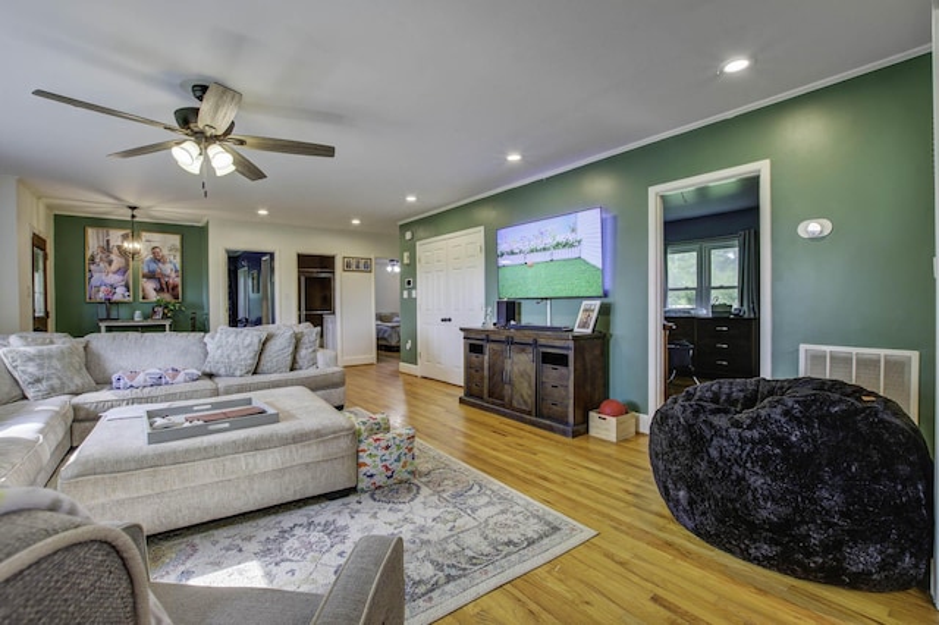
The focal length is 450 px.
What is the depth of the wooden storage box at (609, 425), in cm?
367.0
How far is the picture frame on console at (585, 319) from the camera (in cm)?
405.5
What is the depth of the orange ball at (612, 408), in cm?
370.5
